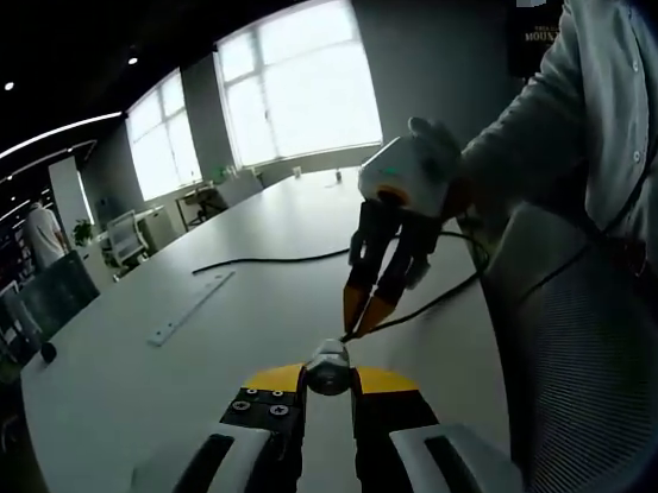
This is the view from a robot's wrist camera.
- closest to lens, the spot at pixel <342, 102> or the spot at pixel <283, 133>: the spot at pixel <342, 102>
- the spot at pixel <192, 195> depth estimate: 304 cm
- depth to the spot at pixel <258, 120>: 262 cm
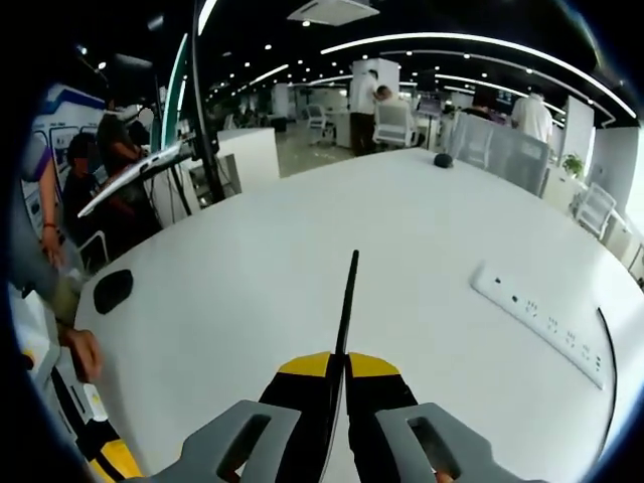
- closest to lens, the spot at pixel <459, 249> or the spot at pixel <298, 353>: the spot at pixel <298, 353>
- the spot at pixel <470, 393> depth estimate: 12 cm
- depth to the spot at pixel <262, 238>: 30 cm
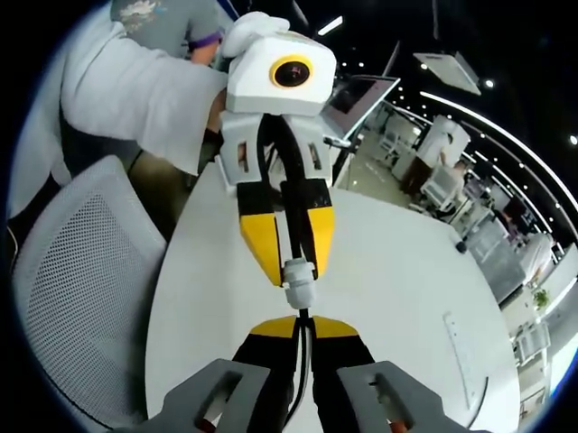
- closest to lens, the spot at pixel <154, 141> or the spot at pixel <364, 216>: the spot at pixel <154, 141>
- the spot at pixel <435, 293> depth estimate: 38 cm
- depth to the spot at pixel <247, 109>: 12 cm
